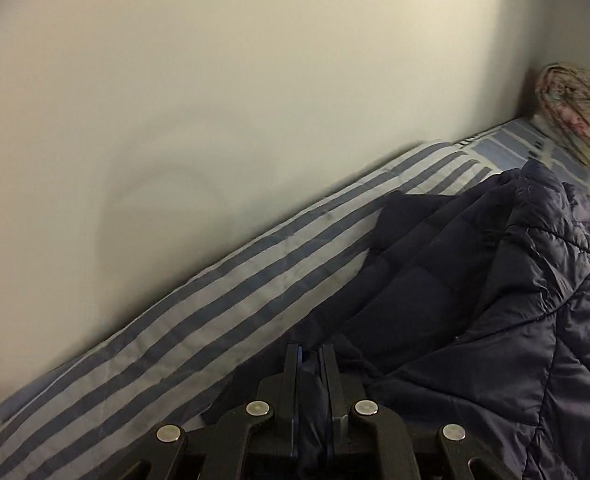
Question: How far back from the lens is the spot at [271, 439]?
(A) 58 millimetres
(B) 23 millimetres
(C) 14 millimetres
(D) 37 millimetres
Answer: A

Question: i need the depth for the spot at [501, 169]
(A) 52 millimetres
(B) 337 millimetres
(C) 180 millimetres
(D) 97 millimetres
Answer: B

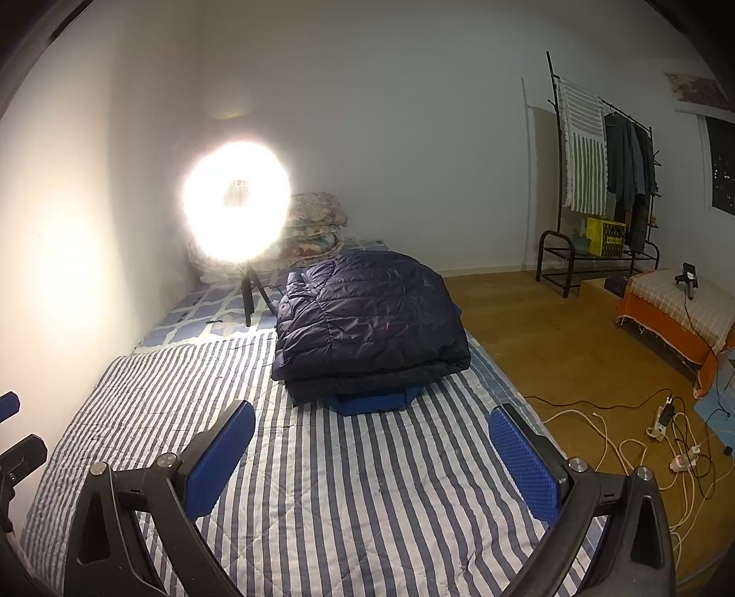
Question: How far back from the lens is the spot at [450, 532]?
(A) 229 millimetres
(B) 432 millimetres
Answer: A

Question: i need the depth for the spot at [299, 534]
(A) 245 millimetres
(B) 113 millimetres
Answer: A

